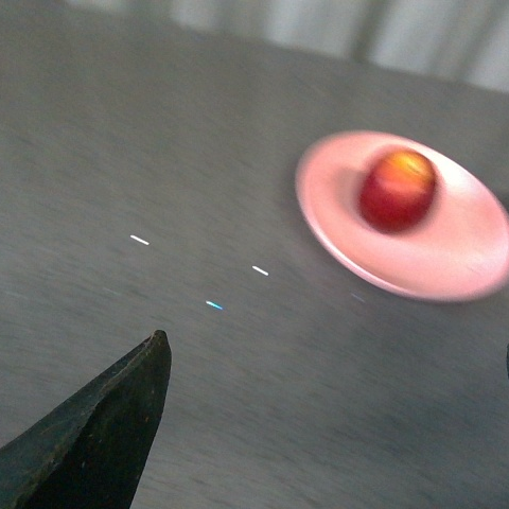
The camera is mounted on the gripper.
1. Would a 5 centimetres slot accommodate the apple widthwise? Yes or no?
no
2. Based on this photo, what's the distance between the apple seen at x=400, y=182 and the plate seen at x=459, y=255? Measure in cm.
My estimate is 11 centimetres.
